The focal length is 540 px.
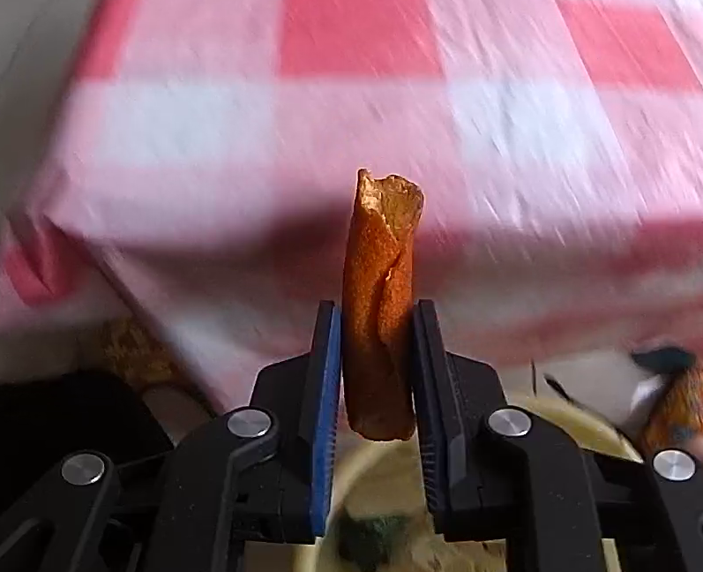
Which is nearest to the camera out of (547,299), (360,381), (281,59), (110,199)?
(360,381)

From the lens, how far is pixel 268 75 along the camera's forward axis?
0.164m

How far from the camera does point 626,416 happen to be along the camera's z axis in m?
0.537

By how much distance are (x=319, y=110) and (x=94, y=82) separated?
3.08 inches

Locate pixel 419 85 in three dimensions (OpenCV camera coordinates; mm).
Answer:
(22, -64, 165)

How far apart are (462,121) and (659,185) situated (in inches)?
2.72

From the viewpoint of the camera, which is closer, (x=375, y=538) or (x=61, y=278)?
(x=61, y=278)

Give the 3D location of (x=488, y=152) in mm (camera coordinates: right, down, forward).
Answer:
(41, -39, 156)

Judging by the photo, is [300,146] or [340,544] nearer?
[300,146]

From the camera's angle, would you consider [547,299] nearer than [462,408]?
No

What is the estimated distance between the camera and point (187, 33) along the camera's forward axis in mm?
170

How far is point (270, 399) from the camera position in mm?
95

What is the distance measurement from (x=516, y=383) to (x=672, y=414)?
172 mm

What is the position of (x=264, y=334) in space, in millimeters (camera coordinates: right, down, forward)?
(-34, 20, 215)

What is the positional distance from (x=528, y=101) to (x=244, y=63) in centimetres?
9.5

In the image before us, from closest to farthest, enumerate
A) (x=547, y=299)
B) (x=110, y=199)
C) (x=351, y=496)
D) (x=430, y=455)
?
(x=430, y=455)
(x=110, y=199)
(x=547, y=299)
(x=351, y=496)

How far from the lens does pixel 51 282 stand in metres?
0.164

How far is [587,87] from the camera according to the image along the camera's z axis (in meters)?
0.169

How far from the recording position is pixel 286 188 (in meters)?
0.148

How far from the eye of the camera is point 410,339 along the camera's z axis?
0.117 m

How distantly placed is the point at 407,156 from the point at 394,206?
0.120 ft

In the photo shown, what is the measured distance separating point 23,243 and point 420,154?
13.2 cm

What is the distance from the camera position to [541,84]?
0.168 metres
